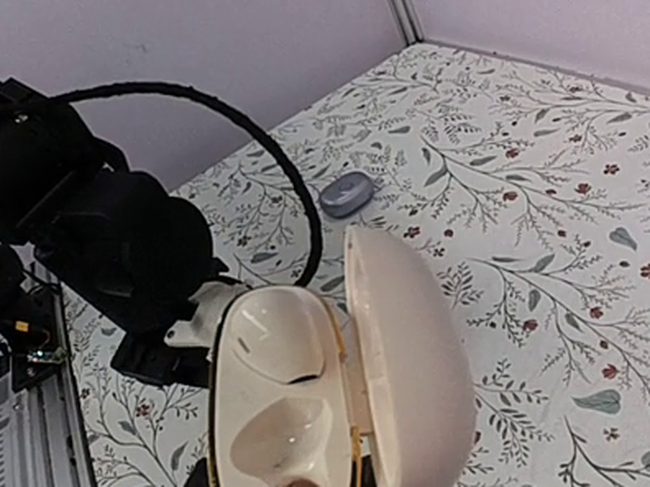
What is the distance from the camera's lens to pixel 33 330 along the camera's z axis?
0.59 meters

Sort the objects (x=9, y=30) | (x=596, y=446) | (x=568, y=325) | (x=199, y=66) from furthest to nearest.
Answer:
(x=199, y=66), (x=9, y=30), (x=568, y=325), (x=596, y=446)

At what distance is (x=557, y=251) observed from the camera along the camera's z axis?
459mm

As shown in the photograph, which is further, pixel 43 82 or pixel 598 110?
pixel 43 82

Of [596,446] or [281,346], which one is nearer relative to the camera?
[281,346]

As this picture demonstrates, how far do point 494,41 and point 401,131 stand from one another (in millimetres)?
244

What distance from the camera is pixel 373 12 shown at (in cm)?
93.2

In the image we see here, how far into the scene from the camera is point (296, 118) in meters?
0.86

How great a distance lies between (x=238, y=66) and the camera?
33.91 inches

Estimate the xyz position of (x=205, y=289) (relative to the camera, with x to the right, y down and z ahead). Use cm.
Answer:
(-8.5, 3.3, 39.4)

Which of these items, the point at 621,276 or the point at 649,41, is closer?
the point at 621,276

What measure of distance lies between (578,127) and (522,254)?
0.672 ft

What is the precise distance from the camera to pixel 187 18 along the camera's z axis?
79.0cm

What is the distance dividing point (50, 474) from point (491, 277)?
44.8cm

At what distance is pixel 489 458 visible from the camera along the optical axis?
347mm

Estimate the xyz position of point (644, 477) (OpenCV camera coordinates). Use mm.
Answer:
(198, 148, 290)

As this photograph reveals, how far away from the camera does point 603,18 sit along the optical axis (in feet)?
1.92

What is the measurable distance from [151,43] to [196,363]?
0.58 metres

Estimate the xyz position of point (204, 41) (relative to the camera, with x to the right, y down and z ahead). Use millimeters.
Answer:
(-186, -313, 817)

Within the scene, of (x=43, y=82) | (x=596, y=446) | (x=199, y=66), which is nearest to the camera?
(x=596, y=446)

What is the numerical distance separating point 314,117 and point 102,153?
54.0 centimetres

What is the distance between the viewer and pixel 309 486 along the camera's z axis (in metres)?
0.08

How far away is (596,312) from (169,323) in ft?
1.03
